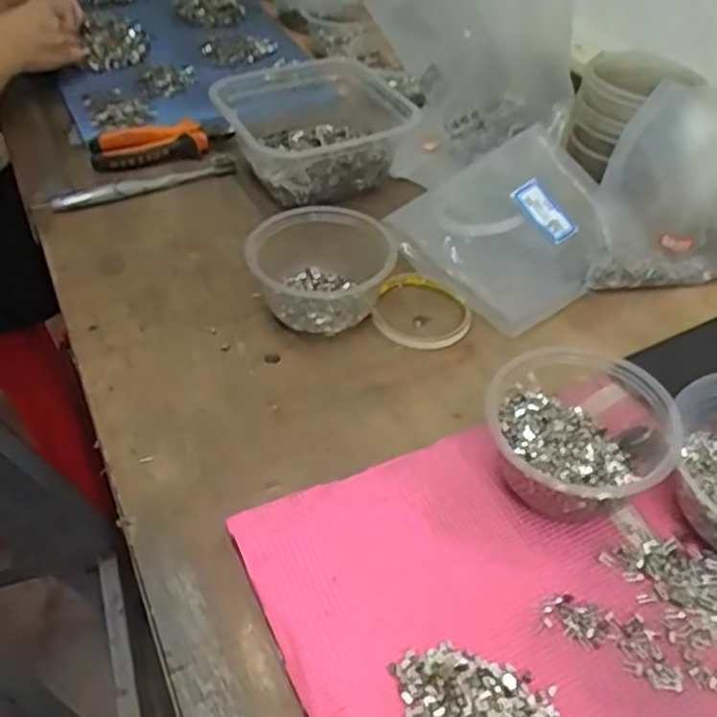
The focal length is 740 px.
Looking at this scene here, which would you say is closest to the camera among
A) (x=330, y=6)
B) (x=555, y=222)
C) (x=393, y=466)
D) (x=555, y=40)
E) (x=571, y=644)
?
(x=571, y=644)

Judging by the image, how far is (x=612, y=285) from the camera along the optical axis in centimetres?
63.1

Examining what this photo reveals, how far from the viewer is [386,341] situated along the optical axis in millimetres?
588

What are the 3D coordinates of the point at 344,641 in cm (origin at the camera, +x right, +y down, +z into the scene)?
(-0.8, 15.5, 40.7)

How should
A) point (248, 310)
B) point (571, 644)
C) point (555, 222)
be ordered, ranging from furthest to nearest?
point (555, 222), point (248, 310), point (571, 644)

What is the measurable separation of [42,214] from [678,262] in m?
0.587

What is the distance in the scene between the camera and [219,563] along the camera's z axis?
45.1 centimetres

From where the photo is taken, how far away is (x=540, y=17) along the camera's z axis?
29.45 inches

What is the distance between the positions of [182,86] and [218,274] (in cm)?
34.1

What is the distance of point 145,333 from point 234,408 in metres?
0.122

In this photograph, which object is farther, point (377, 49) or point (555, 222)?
point (377, 49)

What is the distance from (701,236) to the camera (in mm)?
636

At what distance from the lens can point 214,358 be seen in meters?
0.575

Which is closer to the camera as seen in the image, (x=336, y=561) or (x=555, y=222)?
(x=336, y=561)

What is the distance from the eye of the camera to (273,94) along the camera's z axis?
2.569 ft

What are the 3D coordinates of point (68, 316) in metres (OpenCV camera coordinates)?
(-0.236, -0.034, 0.606)

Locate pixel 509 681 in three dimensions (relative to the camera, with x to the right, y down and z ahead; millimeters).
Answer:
(80, 170, 392)

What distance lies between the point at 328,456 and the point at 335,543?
6.8 centimetres

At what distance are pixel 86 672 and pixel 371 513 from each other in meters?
0.876

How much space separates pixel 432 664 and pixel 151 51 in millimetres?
901

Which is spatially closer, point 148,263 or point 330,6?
point 148,263

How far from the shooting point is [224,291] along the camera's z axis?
2.045ft

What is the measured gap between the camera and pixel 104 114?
0.799 m
